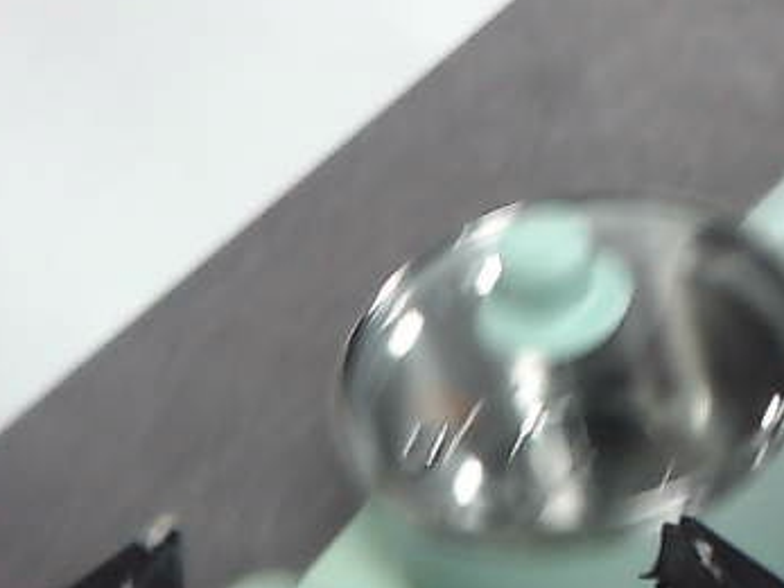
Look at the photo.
- What lateral offset separates the lid @ column 584, row 317 from the gripper's fingertips? Tell me briefly.
- From here, 0.049m to the right.
- I need the approach-axis distance from the fingertips to the lid @ column 584, row 317. Tell me briefly.
- About 0.195m, forward only.
